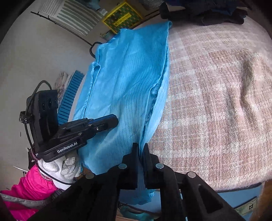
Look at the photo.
Question: is the plaid blanket @ <212, 102> closer than 5.6 centimetres to the camera
Answer: No.

Question: Is the spot at <160, 120> at less than 6.2 centimetres from the camera?
Answer: No.

Question: Give me the depth of the spot at <182, 72>.
Answer: Somewhere near 15.7 centimetres.

Question: What's the z-distance of the spot at <83, 141> from the camera?
Answer: 14.5 centimetres or so.

